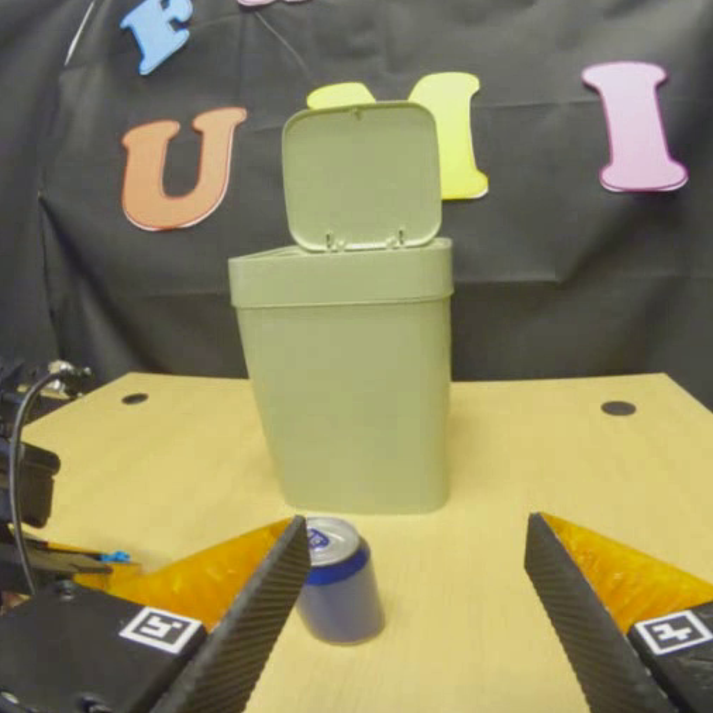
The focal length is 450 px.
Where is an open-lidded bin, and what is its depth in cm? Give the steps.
Location: (350, 369)
Opposite edges: (234, 308), (450, 308)
Span in the image = 450 - 234 = 216 px
True span: about 19.2 cm
Distance = focal length * true span / span in the image = 450 * 19.2 / 216 = 40.0 cm
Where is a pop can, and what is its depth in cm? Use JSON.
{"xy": [340, 579], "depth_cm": 22.8}
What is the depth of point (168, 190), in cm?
82.8
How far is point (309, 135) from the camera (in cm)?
49.9
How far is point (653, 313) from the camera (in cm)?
76.5
